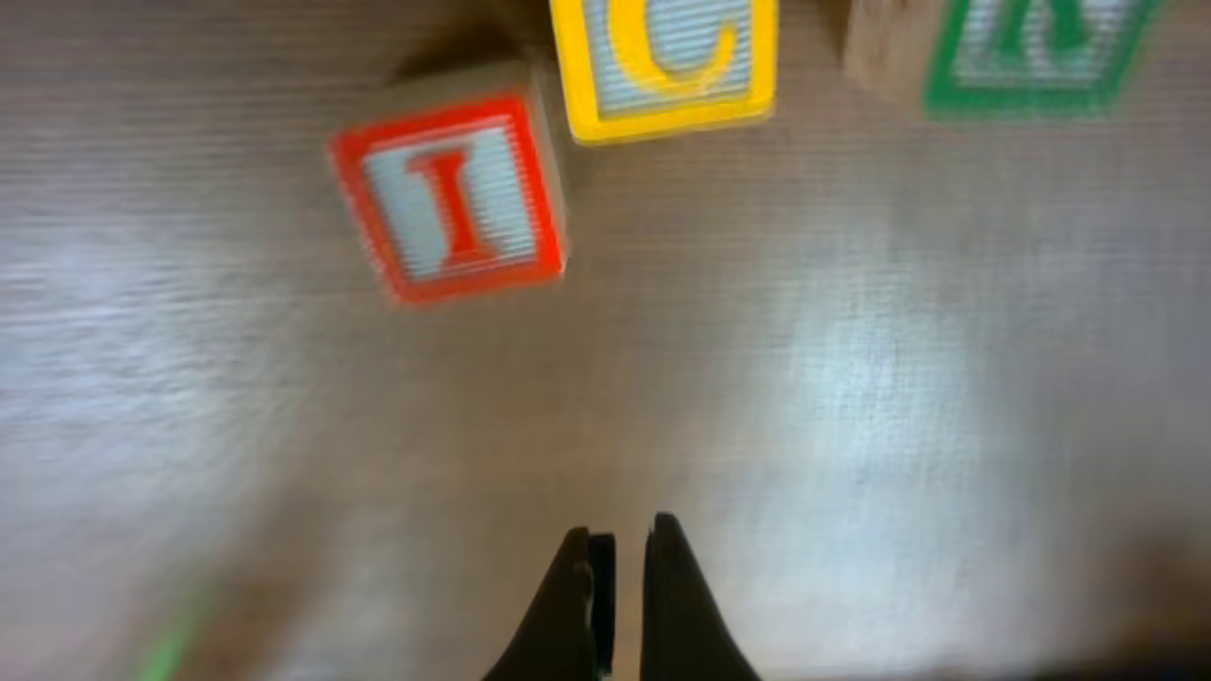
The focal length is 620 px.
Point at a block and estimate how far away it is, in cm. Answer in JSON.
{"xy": [666, 59], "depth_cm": 8.5}
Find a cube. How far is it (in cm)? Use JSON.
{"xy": [965, 57], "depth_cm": 8.7}
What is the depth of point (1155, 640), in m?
0.242
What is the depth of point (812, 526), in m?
0.192
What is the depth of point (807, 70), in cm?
11.5
